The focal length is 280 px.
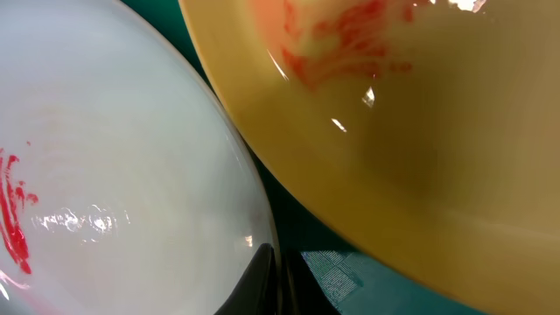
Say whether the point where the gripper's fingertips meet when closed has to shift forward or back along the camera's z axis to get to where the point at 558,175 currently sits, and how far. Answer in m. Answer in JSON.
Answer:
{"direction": "back", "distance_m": 0.019}

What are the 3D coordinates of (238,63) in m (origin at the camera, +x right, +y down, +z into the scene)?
(-0.012, -0.028, 0.086)

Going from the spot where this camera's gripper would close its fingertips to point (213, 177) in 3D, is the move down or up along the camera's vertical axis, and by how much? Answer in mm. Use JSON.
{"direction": "up", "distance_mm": 28}

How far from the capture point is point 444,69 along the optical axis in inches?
2.95

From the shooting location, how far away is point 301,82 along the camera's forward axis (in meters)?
0.086

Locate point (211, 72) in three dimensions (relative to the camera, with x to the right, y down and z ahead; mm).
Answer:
(-20, -25, 85)

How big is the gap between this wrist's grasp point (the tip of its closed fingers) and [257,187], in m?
0.025

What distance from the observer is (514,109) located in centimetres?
7.4

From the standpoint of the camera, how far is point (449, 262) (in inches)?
3.27

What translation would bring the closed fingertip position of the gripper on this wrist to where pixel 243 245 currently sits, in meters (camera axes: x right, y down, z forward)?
(-0.012, -0.002, 0.010)

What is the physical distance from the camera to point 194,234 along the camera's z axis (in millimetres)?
108

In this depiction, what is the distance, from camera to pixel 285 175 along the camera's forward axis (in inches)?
3.62

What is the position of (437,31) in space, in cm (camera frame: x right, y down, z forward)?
(4.0, -3.2, 7.1)

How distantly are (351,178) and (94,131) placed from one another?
9.7cm

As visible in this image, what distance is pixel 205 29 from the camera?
0.081m

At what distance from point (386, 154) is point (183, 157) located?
6.8 cm

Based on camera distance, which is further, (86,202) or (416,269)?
(86,202)

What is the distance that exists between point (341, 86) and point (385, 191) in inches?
1.41

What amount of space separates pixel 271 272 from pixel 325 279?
0.034m

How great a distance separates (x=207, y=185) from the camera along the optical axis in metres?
0.101

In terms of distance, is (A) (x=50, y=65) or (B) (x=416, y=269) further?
(A) (x=50, y=65)

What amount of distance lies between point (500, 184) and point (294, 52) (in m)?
0.070

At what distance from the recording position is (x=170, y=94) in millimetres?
95

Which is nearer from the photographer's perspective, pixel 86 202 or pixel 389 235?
pixel 389 235

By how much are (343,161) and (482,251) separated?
4.8 cm
